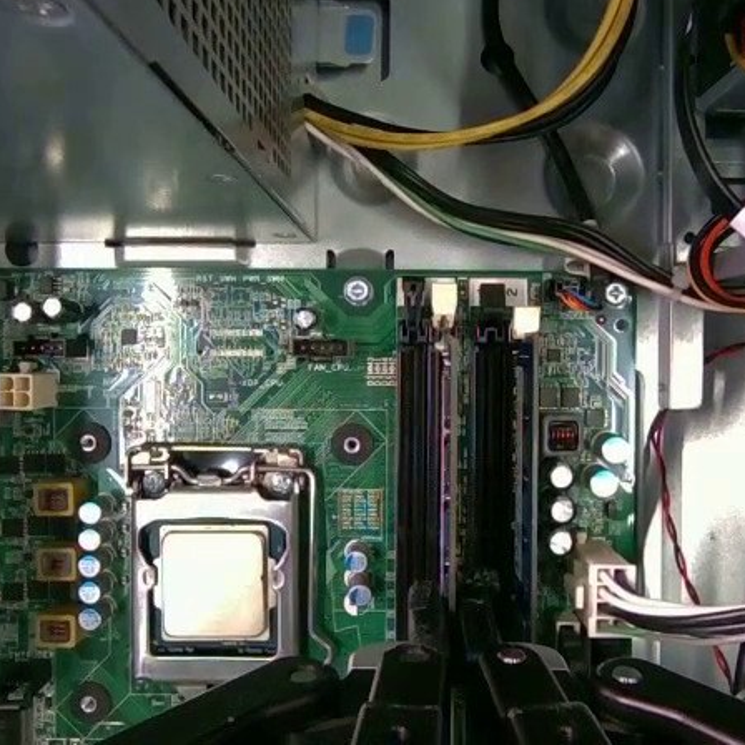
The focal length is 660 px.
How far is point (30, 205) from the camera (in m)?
0.145
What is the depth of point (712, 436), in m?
0.203
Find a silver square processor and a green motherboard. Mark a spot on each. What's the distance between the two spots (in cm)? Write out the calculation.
Silver square processor: pixel (213, 594), depth ≈ 18.2 cm
Green motherboard: pixel (29, 383), depth ≈ 18.1 cm
Gap across the image ≈ 7.8 cm
Depth gap = 18.2 - 18.1 = 0.1 cm
Distance = √(gap across the image² + depth gap²) = √(7.8² + 0.1²) = 7.8 cm
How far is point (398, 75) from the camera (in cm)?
19.8
